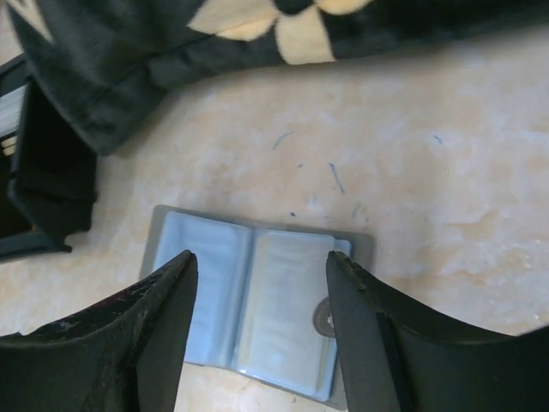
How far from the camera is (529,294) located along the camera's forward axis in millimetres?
187

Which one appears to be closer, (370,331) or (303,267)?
(370,331)

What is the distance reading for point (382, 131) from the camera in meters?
0.243

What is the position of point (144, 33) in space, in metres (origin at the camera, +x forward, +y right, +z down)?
(0.244, -0.086, -0.114)

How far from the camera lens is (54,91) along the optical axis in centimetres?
28.4

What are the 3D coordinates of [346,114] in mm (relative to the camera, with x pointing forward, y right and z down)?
(258, 50, -63)

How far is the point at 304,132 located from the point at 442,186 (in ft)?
0.335

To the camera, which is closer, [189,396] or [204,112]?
[189,396]

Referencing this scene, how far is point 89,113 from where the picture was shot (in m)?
0.296

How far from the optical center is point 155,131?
1.127 feet

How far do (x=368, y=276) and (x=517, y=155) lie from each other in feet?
0.485

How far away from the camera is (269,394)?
237 millimetres

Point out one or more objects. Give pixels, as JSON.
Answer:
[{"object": "black box", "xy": [3, 180]}]

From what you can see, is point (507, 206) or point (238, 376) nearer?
point (507, 206)

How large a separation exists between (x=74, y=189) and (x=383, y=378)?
1.108 ft

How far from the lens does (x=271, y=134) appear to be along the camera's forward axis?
0.283m

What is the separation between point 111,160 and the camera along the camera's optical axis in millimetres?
364

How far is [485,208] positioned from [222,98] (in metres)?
0.216
